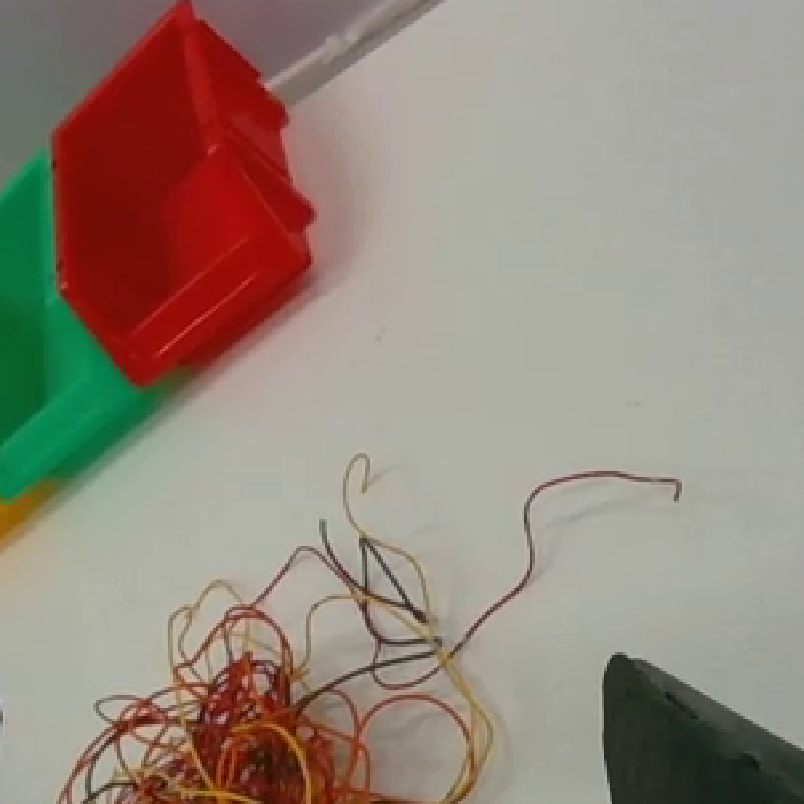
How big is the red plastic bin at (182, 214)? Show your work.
Actual size ≈ 16.3 cm
Opposite edges: (74, 307), (278, 103)
Size in pixels = √((278 − 74)² + (307 − 103)²) = 288 px
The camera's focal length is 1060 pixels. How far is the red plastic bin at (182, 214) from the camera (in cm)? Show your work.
Depth = focal length × actual size / size in pixels = 1060 × 16.3 / 288 = 60.0 cm
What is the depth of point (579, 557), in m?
0.378
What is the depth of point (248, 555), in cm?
50.1
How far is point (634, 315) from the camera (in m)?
0.398
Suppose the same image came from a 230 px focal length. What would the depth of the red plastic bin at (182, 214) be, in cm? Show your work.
Depth = focal length × actual size / size in pixels = 230 × 16.3 / 288 = 13.0 cm
